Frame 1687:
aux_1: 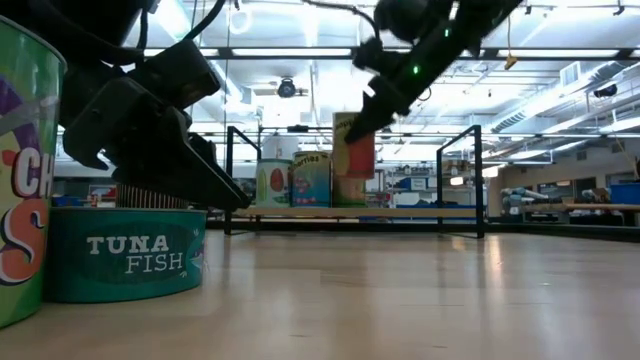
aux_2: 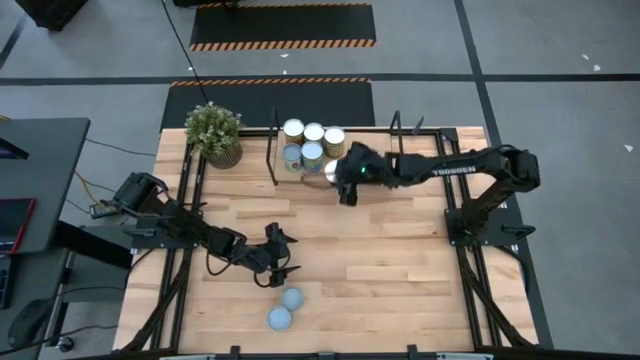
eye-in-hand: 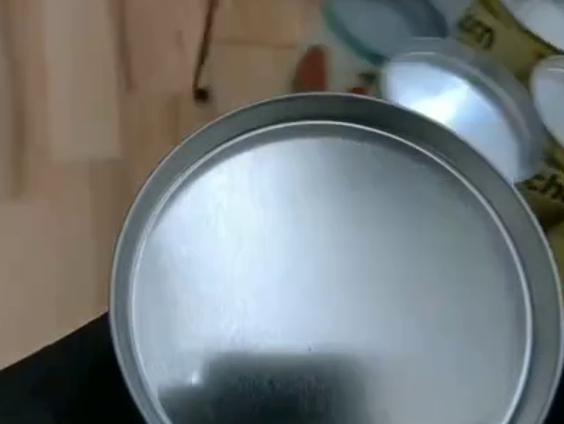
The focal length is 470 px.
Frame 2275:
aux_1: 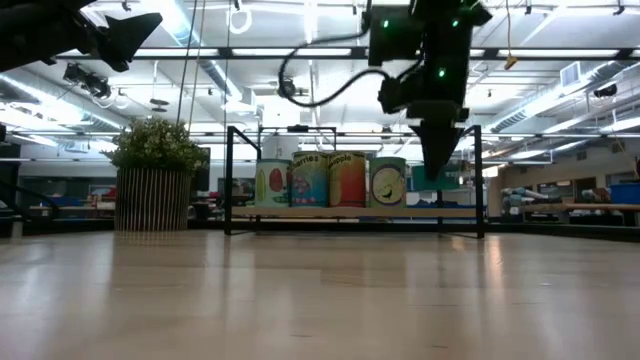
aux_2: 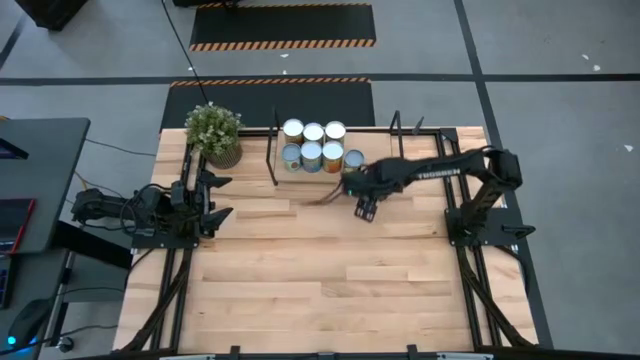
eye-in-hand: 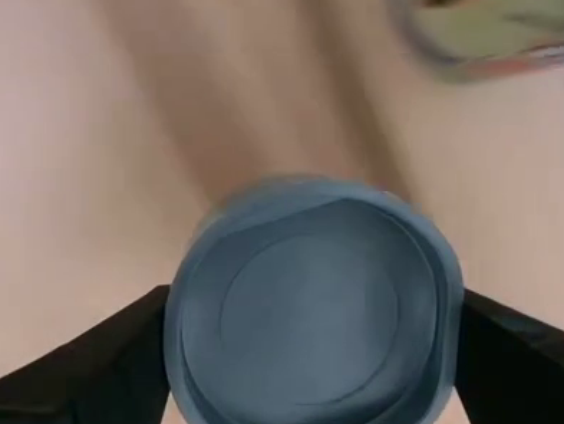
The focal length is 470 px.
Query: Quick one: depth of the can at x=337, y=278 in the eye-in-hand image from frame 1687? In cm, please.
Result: 8.0cm
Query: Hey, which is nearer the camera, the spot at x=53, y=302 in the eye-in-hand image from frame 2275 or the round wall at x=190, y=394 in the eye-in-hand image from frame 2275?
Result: The round wall at x=190, y=394 in the eye-in-hand image from frame 2275
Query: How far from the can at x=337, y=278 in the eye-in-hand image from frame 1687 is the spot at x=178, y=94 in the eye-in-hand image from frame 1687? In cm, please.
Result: 26.9cm
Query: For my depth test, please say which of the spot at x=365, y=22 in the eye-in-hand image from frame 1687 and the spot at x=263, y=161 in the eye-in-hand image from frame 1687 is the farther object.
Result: The spot at x=365, y=22 in the eye-in-hand image from frame 1687
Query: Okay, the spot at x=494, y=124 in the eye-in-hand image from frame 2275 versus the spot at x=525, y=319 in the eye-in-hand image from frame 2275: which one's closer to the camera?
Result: The spot at x=525, y=319 in the eye-in-hand image from frame 2275
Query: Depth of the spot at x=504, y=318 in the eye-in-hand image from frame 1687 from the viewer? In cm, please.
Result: 8.3cm
